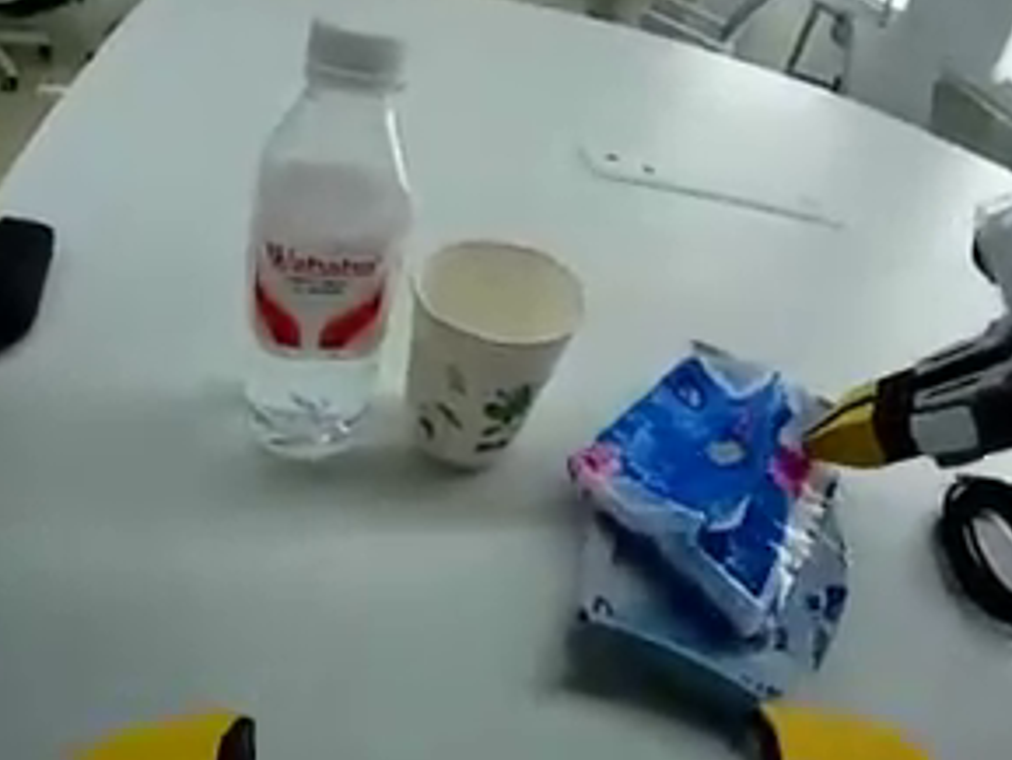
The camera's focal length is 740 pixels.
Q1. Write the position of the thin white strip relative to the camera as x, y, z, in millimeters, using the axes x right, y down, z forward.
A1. (191, -193, 647)

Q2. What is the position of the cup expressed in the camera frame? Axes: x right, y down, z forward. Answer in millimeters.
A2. (-5, -16, 269)

